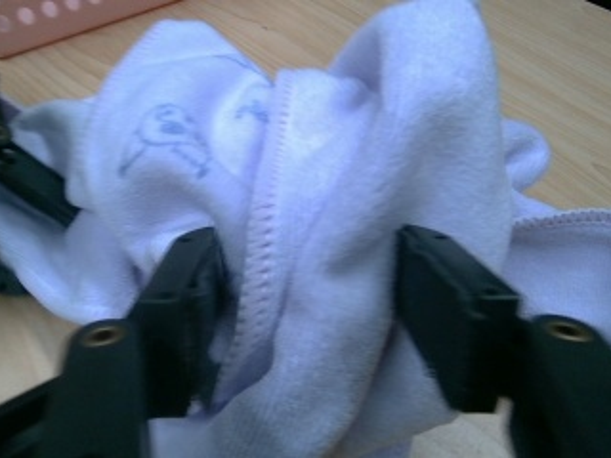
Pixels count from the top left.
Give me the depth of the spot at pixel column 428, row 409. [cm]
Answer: Approximately 9.4 centimetres.
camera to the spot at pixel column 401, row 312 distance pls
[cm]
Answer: I'd say 9.2 centimetres.
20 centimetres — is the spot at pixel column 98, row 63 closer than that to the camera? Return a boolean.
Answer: false
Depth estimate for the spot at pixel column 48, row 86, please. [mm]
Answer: 245 millimetres, roughly.
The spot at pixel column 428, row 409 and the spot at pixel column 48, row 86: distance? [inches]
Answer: Somewhere around 10.7 inches.
